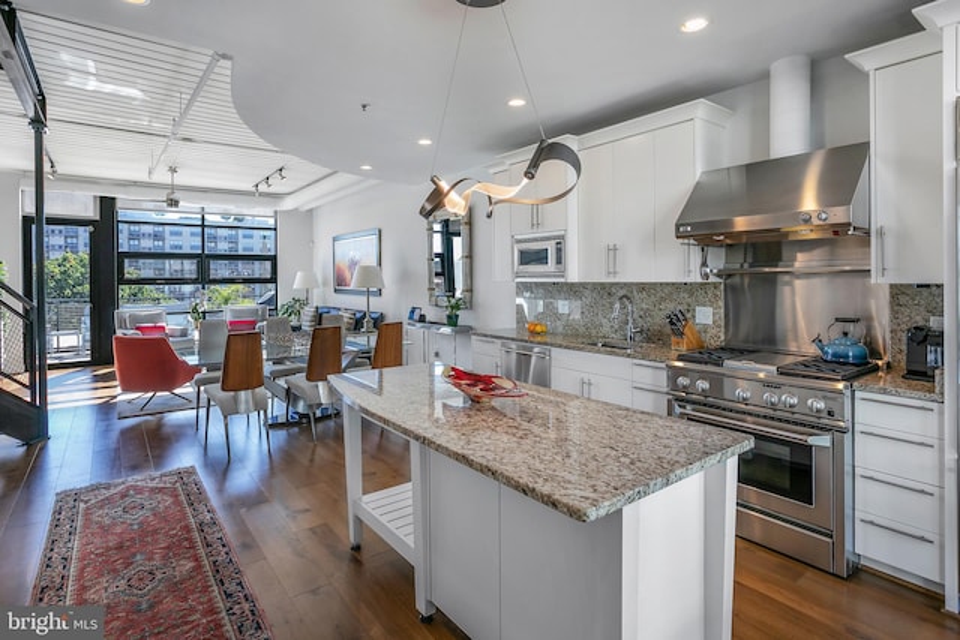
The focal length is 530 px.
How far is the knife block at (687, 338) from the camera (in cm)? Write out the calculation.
Endpoints: (670, 342), (704, 342)
Physical size: about 22.7 cm
Size in pixels = 704 - 670 = 34 px
Depth = focal length * physical size / size in pixels = 530 * 22.7 / 34 = 353.9 cm
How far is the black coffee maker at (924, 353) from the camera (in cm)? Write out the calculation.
Endpoints: (924, 325), (924, 380)
Physical size: about 26.2 cm
Size in pixels = 380 - 325 = 55 px
Depth = focal length * physical size / size in pixels = 530 * 26.2 / 55 = 252.5 cm
